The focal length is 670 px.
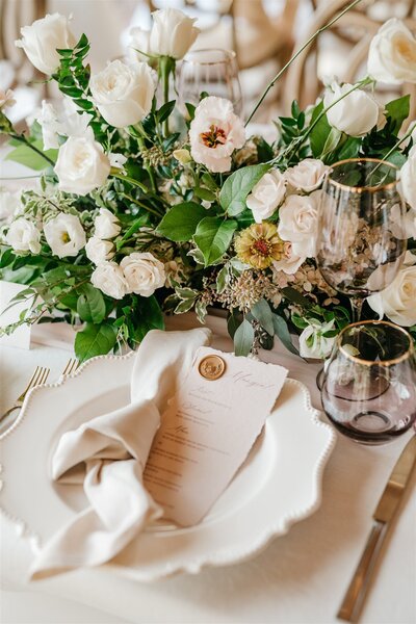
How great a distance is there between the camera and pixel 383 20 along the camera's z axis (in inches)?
73.2

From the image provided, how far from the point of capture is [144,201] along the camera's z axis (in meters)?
1.06

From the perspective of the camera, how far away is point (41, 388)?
2.85ft

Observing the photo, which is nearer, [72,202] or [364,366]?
[364,366]

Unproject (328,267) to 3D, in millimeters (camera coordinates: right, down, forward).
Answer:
(153, -56, 847)

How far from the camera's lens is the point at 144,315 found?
3.33 feet

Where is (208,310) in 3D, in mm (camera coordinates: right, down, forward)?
(1, -3, 1086)

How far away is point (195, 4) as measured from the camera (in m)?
2.21

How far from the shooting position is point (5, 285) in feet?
3.48

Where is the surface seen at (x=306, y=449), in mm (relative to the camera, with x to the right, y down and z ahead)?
(115, 161, 776)

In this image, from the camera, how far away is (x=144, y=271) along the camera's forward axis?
938 millimetres

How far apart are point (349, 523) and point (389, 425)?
5.5 inches

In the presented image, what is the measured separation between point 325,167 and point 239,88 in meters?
0.70

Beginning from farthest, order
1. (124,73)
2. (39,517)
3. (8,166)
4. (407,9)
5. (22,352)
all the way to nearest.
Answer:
1. (407,9)
2. (8,166)
3. (22,352)
4. (124,73)
5. (39,517)

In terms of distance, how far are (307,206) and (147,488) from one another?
401mm

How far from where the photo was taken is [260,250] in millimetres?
894

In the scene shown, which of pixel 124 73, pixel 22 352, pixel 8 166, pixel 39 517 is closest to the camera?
pixel 39 517

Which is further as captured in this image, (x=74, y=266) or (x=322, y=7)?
(x=322, y=7)

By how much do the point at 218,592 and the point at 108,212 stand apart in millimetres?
528

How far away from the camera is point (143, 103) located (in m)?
0.90

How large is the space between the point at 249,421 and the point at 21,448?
277mm

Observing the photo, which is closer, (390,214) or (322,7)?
(390,214)

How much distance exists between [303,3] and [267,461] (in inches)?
70.7
